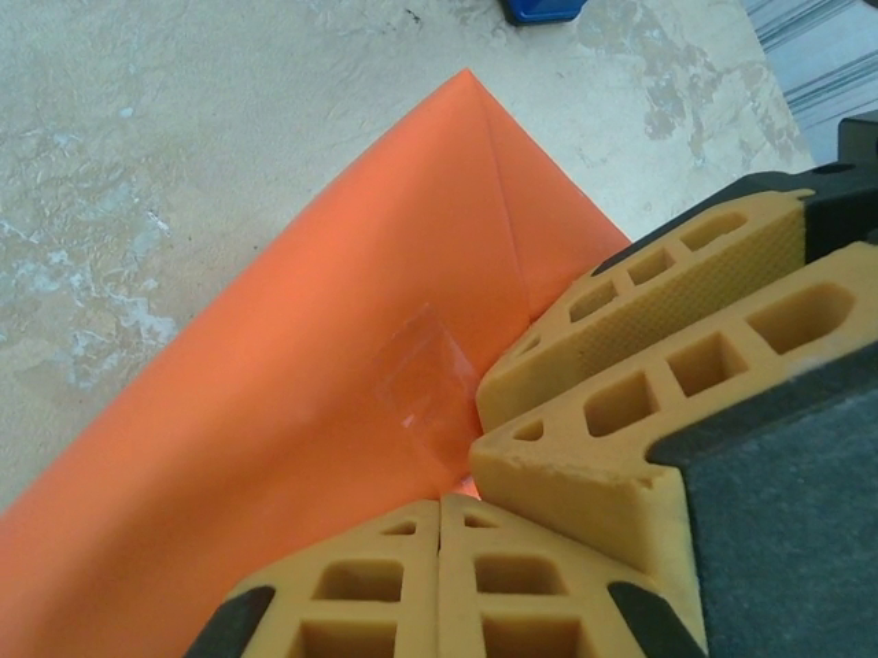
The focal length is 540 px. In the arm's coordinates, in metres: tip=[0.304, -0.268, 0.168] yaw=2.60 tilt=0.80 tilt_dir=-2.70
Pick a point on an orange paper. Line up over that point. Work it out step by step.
Orange paper: at (309, 407)
Going straight down, the gripper lands at: (438, 520)
Offset right in the picture ~ -0.024 m
Offset up in the picture ~ 0.019 m
Picture right, in the arm's axes = (cos(yaw), sin(yaw)) = (cos(2.60), sin(2.60)) = (-0.857, 0.516)
Picture up, in the arm's axes = (-sin(yaw), cos(yaw)) = (-0.516, -0.857)
Move = offset right * picture right + offset up * picture up = -0.024 * (-0.857, 0.516) + 0.019 * (-0.516, -0.857) = (0.011, -0.029) m
New position = tip + move = (0.304, -0.268) + (0.011, -0.029) = (0.315, -0.297) m
Distance to move = sqrt(0.011**2 + (-0.029)**2) = 0.031 m
Lined up already (within 0.02 m)? 0.031 >= 0.02, so no
